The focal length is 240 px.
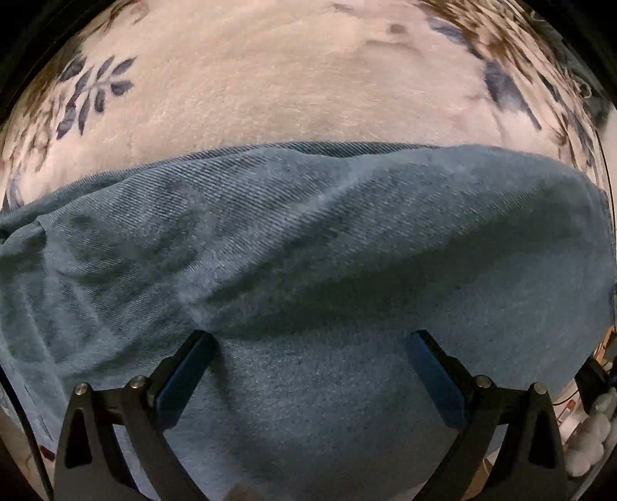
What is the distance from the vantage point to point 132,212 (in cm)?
10.1

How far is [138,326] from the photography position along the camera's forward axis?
0.400ft

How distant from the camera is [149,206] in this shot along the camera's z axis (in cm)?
10.1

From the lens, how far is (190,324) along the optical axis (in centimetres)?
12.9

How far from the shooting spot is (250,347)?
0.439ft

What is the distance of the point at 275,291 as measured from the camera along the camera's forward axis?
117 millimetres
